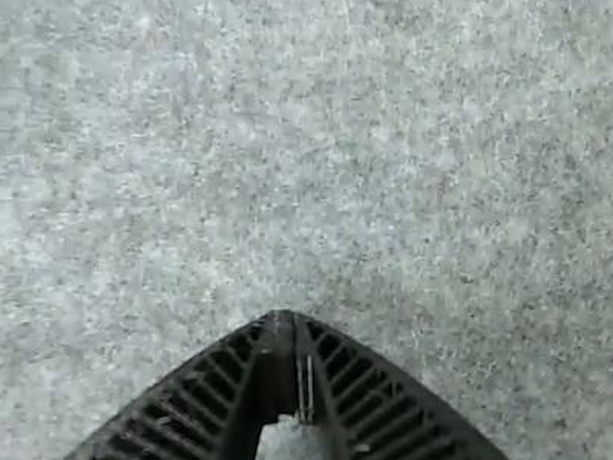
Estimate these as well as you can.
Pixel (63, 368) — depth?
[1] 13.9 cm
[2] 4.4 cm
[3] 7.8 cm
1
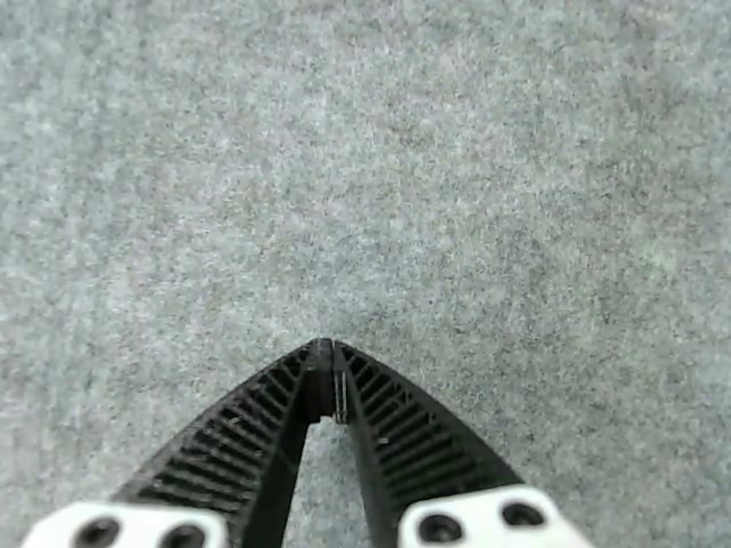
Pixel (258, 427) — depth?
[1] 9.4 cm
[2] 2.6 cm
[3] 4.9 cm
1
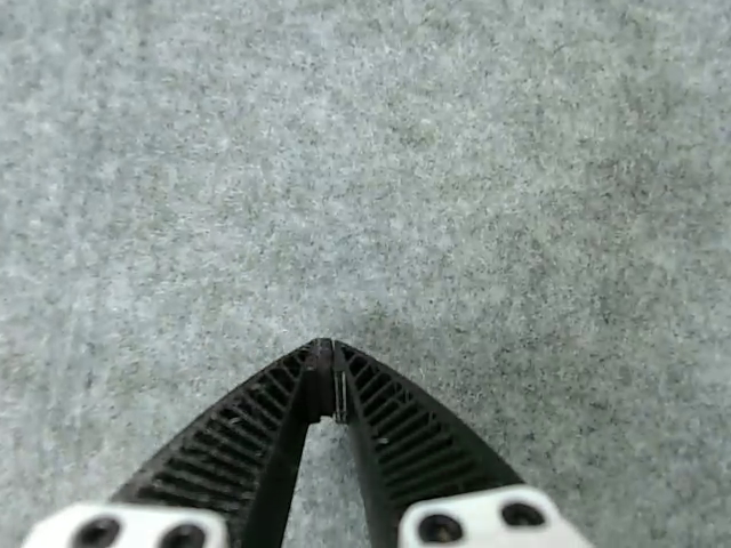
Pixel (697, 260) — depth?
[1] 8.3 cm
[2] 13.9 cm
2
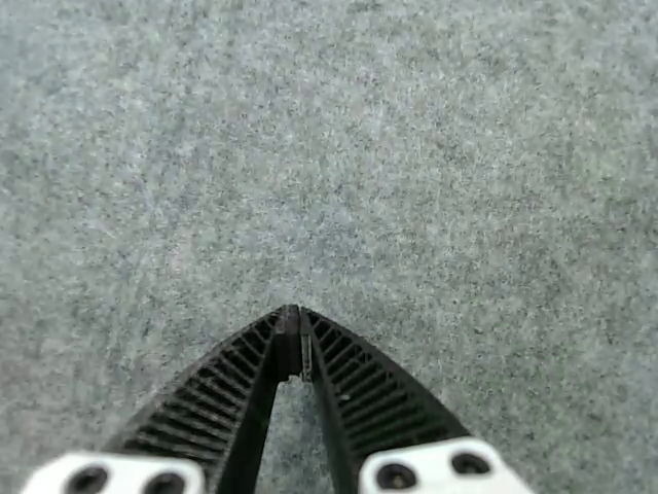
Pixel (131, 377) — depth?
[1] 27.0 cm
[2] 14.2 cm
2
